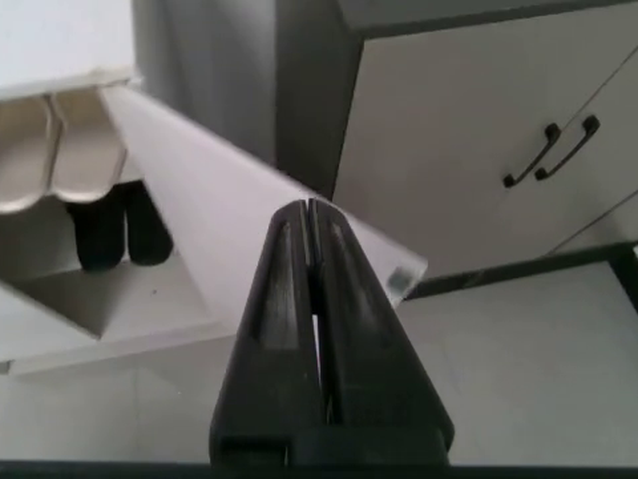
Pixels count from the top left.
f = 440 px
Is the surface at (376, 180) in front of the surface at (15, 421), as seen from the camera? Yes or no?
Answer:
Yes
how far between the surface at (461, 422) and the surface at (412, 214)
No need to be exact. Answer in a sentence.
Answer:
A straight line from the surface at (461, 422) to the surface at (412, 214) would be 0.70 meters long.
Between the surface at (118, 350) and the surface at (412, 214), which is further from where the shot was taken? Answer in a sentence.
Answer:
From the camera's viewpoint, the farther of the surface at (412, 214) and the surface at (118, 350) is the surface at (118, 350).
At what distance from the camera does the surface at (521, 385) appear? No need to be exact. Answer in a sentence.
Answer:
The range from the camera to the surface at (521, 385) is 1.18 meters.
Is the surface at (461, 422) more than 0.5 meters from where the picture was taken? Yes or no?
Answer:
Yes
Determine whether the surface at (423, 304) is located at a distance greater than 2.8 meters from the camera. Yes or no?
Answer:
No
